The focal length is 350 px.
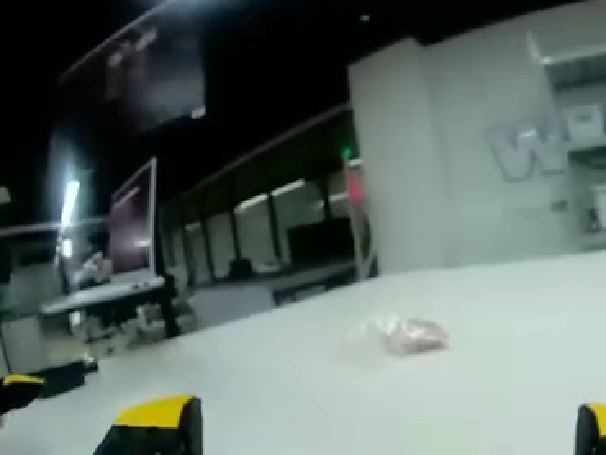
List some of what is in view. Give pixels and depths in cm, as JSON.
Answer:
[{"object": "bag", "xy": [400, 333], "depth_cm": 39.2}]

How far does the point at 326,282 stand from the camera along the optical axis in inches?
106.17

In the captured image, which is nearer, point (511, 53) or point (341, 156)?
point (511, 53)

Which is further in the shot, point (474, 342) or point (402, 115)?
point (402, 115)

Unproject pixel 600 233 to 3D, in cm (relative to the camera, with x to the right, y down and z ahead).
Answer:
(172.0, 0.9, 148.6)

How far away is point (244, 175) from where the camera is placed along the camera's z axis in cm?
486.1

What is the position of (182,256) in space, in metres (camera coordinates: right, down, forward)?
(-2.006, 0.441, 5.486)

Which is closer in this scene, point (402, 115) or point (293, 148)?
point (402, 115)

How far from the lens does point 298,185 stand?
4277 millimetres

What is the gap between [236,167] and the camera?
198.35 inches

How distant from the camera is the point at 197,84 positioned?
0.634 m

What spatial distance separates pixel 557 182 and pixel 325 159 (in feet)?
8.377

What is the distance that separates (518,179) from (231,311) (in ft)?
8.094

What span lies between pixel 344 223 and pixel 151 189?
8.217 ft

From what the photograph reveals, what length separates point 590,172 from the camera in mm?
1903

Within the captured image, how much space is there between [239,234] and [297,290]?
2647 mm

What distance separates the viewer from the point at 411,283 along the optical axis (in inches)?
35.50

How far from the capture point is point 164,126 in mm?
674
